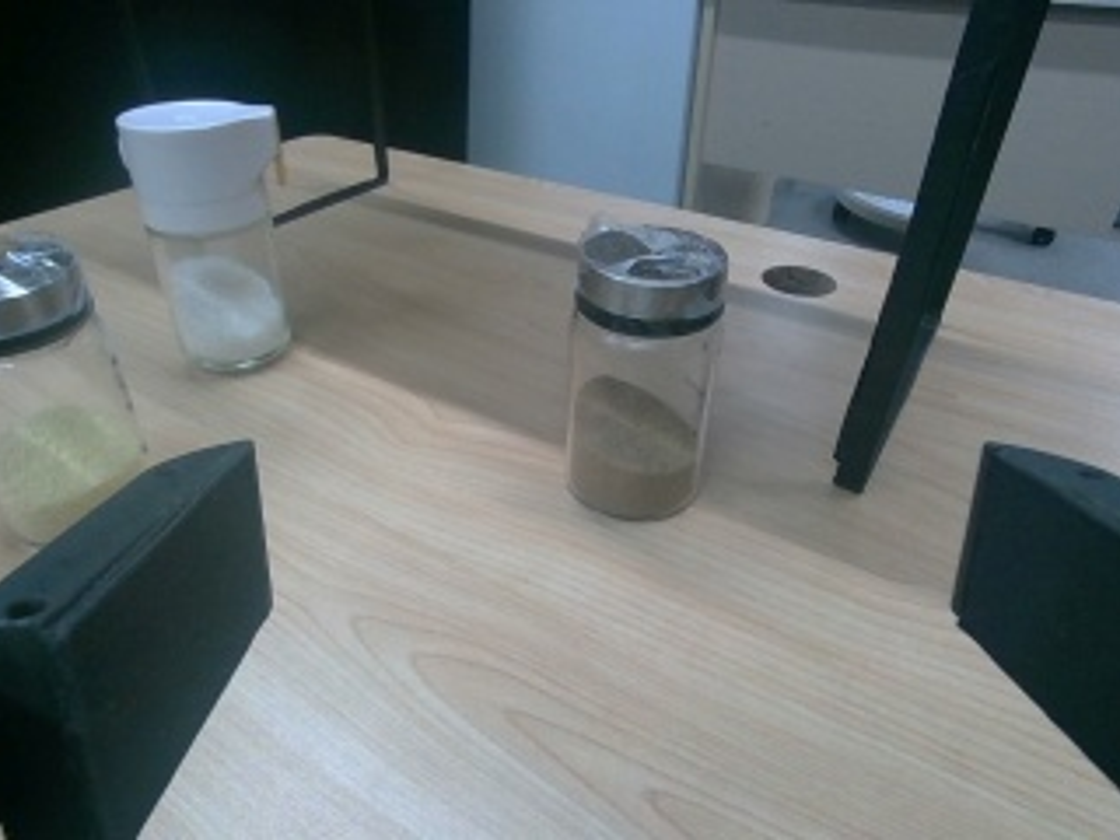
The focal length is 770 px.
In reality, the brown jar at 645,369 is 2.3 in wide.
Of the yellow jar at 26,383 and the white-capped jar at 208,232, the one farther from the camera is the white-capped jar.
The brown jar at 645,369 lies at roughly 11.8 in from the camera.
